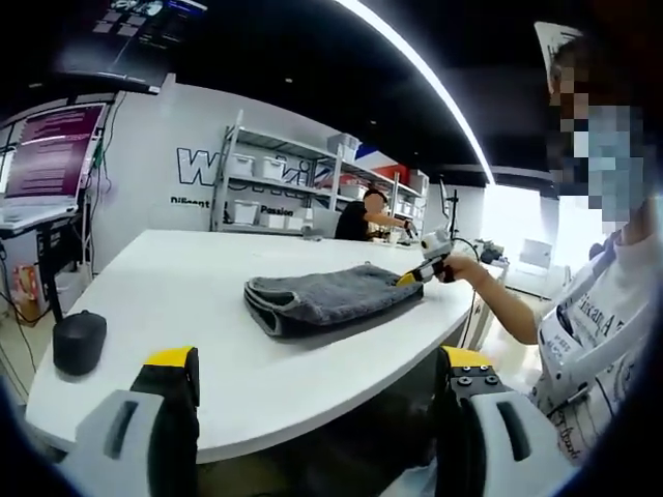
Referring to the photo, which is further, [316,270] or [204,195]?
[204,195]

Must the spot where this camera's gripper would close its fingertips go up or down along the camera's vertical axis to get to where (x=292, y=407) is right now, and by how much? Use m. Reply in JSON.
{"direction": "down", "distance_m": 0.079}

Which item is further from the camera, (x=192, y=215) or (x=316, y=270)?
(x=192, y=215)

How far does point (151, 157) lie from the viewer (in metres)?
1.800

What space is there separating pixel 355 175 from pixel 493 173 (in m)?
3.879

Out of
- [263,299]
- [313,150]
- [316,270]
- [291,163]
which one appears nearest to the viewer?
[263,299]

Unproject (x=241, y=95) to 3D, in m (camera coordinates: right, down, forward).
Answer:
(-1.172, -2.200, 2.390)

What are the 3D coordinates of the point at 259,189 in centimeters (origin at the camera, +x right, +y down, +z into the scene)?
(-91.3, -84.6, 292.7)

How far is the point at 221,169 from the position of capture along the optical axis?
7.932 feet

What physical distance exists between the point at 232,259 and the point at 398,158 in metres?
5.274

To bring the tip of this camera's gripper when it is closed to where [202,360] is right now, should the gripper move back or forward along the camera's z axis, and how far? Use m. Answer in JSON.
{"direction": "forward", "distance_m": 0.049}

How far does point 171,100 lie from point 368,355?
124.46 inches

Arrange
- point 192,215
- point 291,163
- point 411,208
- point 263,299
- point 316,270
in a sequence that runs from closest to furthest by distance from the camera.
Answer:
point 263,299 < point 316,270 < point 192,215 < point 291,163 < point 411,208

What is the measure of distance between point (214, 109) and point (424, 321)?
318.4cm

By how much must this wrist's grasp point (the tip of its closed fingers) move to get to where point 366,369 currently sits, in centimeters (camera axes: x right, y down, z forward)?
(4.9, 8.0, 8.6)

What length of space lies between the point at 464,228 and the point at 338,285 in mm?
6044

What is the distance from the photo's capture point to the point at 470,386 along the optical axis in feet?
0.199

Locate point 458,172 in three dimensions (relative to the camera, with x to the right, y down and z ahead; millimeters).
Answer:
(3682, -2118, 4890)

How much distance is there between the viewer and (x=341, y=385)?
180 millimetres

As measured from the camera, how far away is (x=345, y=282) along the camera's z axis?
44.2 centimetres

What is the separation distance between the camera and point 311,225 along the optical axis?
2.846 metres

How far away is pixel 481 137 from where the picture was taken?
2978mm

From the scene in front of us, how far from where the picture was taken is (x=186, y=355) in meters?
0.085

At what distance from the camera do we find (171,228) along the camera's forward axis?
7.220ft

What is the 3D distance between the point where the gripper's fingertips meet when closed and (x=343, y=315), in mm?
179

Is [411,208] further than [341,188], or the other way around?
[411,208]

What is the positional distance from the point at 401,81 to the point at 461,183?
420.3 centimetres
